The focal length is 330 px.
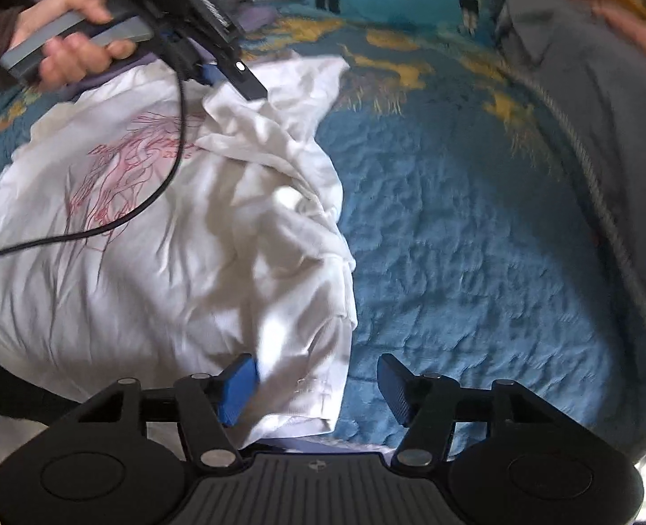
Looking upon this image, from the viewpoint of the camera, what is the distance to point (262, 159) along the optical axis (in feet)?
0.716

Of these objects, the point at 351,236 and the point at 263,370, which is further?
the point at 351,236

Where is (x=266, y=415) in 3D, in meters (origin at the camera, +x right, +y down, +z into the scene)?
(-0.024, 0.065, 0.131)

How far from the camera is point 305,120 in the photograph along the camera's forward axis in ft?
0.821

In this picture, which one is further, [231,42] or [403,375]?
[231,42]

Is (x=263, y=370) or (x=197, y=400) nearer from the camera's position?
(x=197, y=400)

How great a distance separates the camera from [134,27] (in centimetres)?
16.3

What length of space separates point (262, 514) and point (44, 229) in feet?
0.998

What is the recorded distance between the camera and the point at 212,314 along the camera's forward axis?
17.5 centimetres

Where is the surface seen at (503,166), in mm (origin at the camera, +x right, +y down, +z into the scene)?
(161, -88, 259)

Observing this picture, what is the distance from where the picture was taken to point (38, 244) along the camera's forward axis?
20.8 centimetres

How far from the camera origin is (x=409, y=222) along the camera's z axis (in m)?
0.219

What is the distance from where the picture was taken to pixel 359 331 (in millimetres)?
180

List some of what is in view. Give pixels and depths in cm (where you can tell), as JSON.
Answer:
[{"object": "shirt", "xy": [160, 262], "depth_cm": 19.3}, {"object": "black cable", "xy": [96, 232]}, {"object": "quilt", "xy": [473, 239], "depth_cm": 21.3}]

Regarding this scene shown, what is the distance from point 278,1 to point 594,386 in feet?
2.626

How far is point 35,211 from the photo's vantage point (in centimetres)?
22.8

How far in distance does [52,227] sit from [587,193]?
1.683 feet

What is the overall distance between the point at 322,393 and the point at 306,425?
0.059 feet
